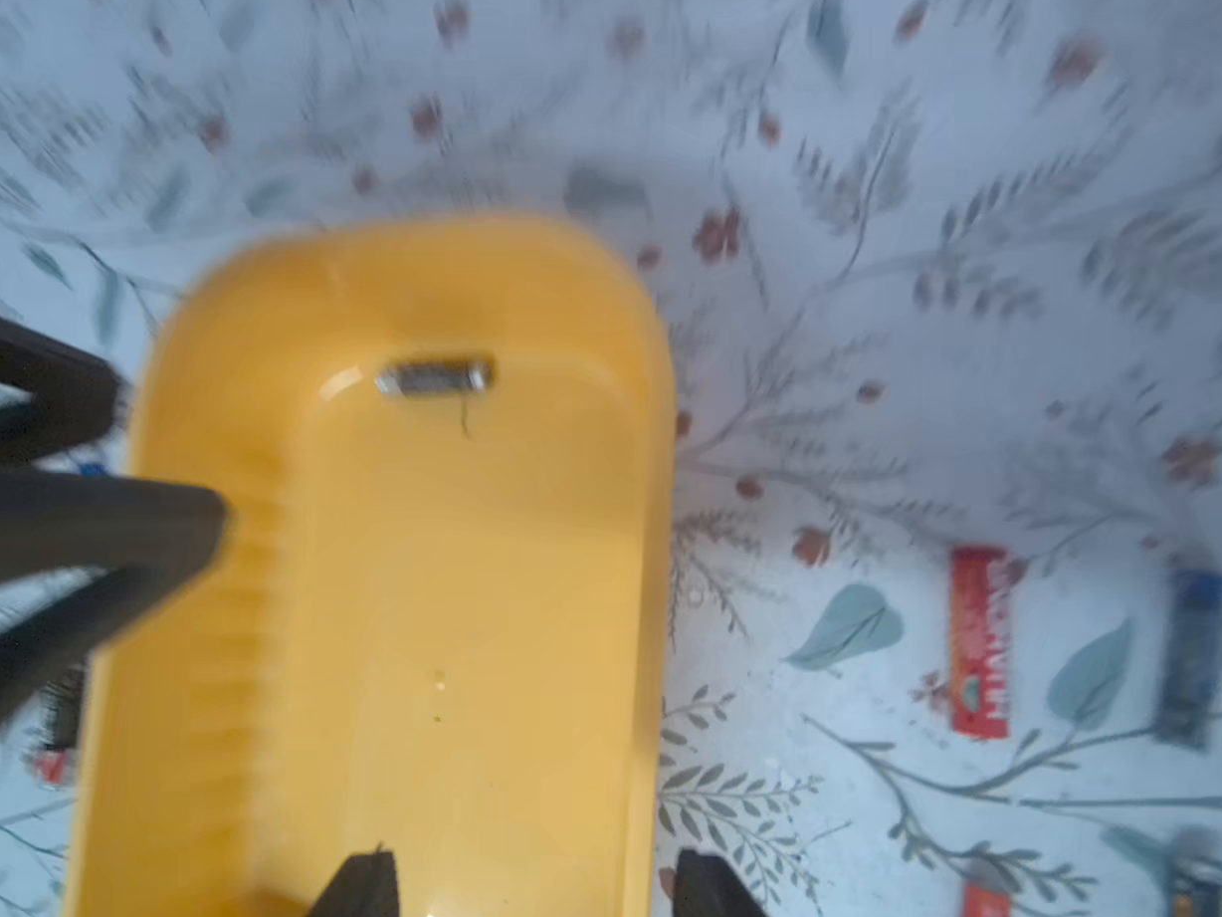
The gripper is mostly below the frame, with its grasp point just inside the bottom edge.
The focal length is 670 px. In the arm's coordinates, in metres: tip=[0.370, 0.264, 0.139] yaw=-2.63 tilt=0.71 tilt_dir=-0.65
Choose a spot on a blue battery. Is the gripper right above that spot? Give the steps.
Blue battery: pixel (1200, 588)
Going straight down, the gripper lands at: (626, 800)
Gap right in the image ~ 0.138 m
Gap up in the image ~ 0.048 m
Image right, in the arm's axes = (cos(yaw), sin(yaw)) = (cos(-2.63), sin(-2.63)) = (-0.872, -0.490)
Image up, in the arm's axes = (-sin(yaw), cos(yaw)) = (0.490, -0.872)
Move = gap right * image right + gap up * image up = 0.138 * (-0.872, -0.490) + 0.048 * (0.490, -0.872) = (-0.097, -0.109) m
Goal = tip + move = (0.370, 0.264) + (-0.097, -0.109) = (0.273, 0.155) m
Distance to move = sqrt((-0.097)**2 + (-0.109)**2) = 0.146 m
Lined up (within 0.02 m)? 0.146 >= 0.02, so no
